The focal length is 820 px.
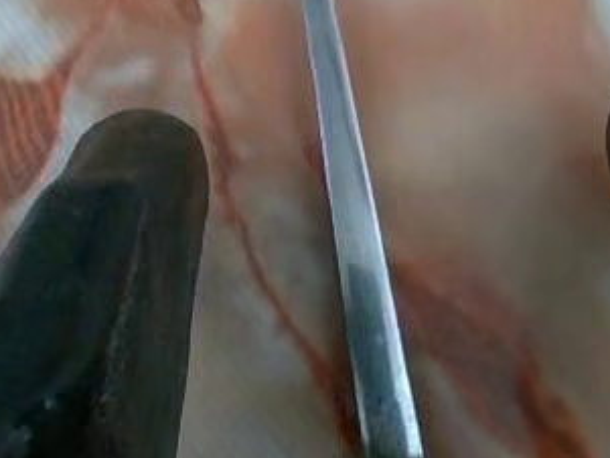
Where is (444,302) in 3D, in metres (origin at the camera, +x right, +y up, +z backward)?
(0.018, -0.009, -0.105)

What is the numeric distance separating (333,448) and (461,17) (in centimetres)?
6.3

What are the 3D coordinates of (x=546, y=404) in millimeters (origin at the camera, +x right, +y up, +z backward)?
(30, -22, -103)

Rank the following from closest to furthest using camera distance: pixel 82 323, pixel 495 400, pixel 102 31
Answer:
pixel 82 323 → pixel 495 400 → pixel 102 31

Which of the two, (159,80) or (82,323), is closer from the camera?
(82,323)

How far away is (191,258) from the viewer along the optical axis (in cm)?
8.7

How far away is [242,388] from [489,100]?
53 mm

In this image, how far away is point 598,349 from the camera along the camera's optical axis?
0.346ft

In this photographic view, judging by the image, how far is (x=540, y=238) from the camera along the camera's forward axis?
108mm

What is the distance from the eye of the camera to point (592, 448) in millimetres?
102

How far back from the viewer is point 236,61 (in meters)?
0.119

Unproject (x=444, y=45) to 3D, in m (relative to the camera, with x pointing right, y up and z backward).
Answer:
(0.021, 0.027, -0.117)

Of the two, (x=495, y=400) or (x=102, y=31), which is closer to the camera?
(x=495, y=400)

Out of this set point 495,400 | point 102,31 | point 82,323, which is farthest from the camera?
point 102,31

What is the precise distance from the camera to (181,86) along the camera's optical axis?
0.119m

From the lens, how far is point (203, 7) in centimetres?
12.1

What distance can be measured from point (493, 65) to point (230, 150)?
1.58 inches

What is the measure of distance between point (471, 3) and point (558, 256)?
40 millimetres

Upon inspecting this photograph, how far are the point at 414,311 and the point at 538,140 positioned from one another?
1.22 inches

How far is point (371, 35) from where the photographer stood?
11.8 centimetres

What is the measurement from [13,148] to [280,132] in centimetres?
3.9

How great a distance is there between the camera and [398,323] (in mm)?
105

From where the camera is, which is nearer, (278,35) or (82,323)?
(82,323)
